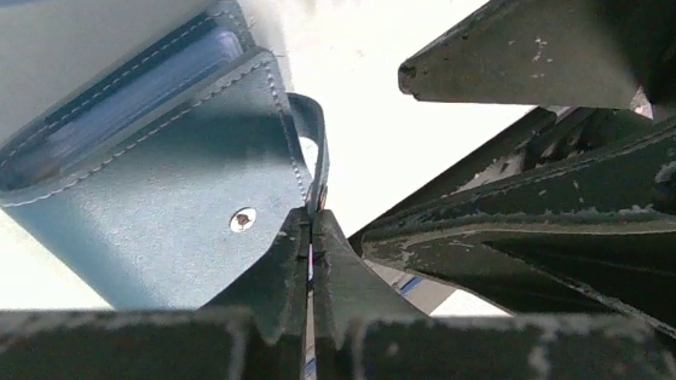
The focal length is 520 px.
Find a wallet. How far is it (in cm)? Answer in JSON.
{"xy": [152, 178], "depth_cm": 12.9}
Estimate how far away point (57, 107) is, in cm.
12.7
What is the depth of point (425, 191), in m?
0.293
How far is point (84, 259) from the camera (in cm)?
13.2
